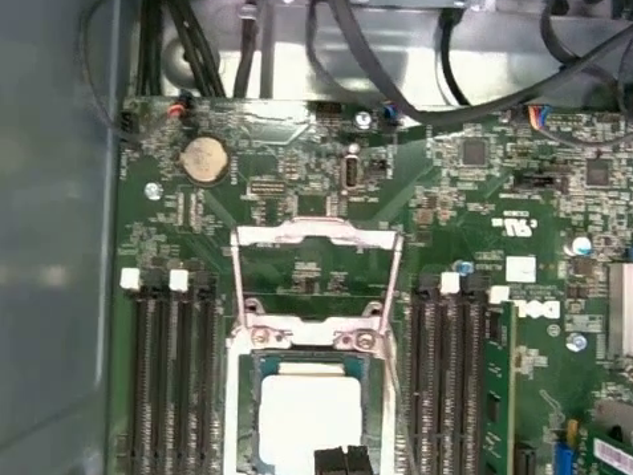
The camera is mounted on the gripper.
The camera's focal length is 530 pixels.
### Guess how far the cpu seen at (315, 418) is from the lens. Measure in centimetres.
22.5 centimeters

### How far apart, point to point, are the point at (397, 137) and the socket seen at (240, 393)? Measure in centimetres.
13.6 centimeters

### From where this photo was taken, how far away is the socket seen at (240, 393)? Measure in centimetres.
23.2 centimeters

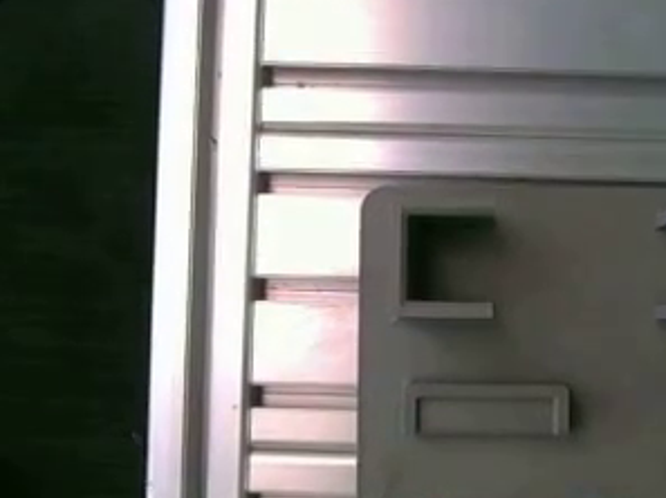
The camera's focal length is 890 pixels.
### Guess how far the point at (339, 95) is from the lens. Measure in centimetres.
34.0 centimeters

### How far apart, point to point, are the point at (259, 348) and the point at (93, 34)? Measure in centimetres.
102.1 centimeters

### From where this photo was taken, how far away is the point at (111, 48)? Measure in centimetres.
125.5 centimeters

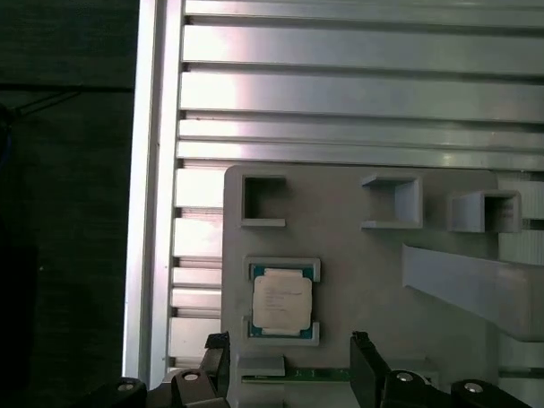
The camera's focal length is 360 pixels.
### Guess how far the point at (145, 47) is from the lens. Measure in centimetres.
29.1 centimeters

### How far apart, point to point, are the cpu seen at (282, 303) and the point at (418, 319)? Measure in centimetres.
11.0 centimeters

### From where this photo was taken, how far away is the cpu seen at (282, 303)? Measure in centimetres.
26.2 centimeters

